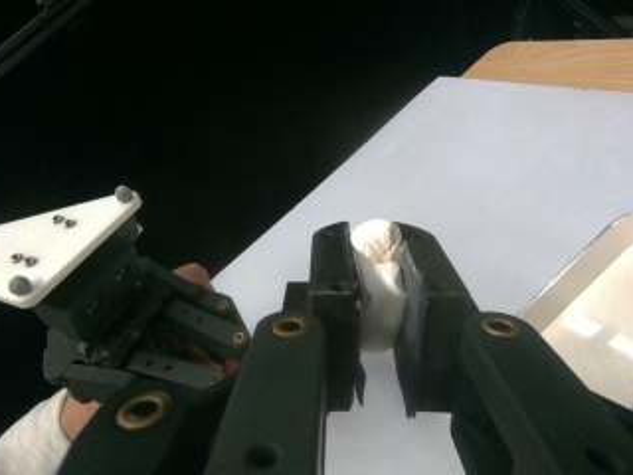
The marshmallow at x=380, y=287 appears at a camera distance of 0.094 meters.
Pixel x=618, y=349 appears at a camera distance of 0.216 meters.
Pixel x=608, y=284 appears at a camera distance of 0.242 meters.
Pixel x=606, y=272 appears at a camera distance of 0.246 meters.
